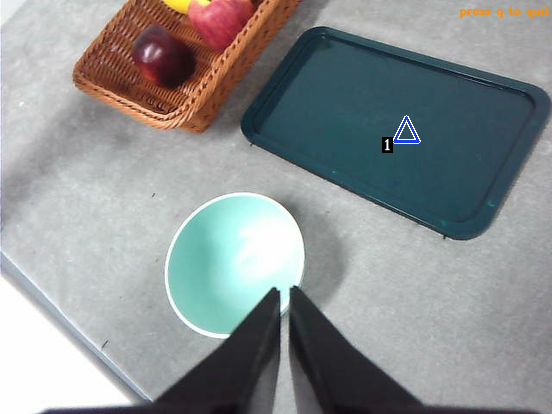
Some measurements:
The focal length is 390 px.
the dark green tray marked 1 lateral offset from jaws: Right 11.9 centimetres
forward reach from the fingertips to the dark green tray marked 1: 27.4 centimetres
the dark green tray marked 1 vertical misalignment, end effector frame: Up 0.5 centimetres
